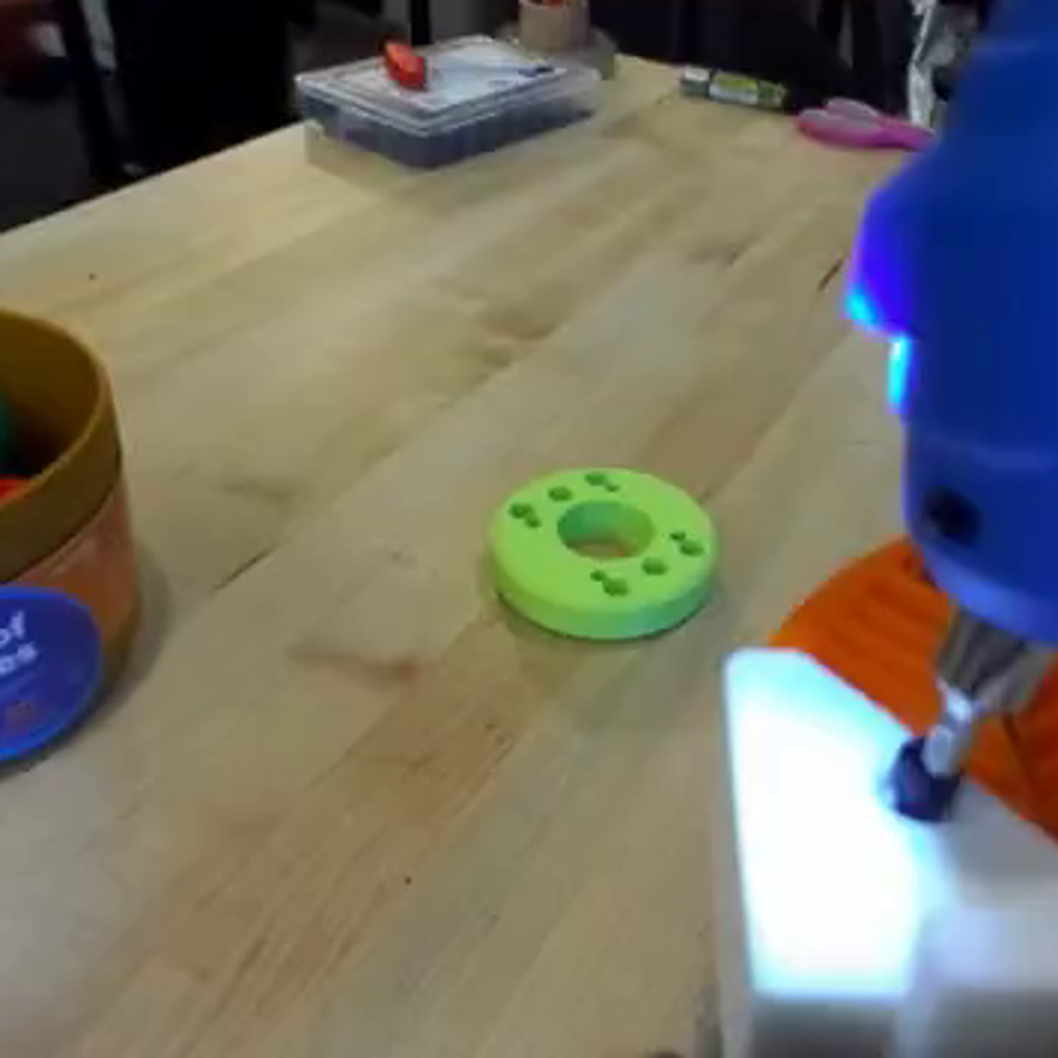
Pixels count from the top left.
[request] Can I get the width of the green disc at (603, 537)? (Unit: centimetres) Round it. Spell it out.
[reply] eight centimetres
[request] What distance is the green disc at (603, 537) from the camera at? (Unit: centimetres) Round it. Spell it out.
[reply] forty-four centimetres
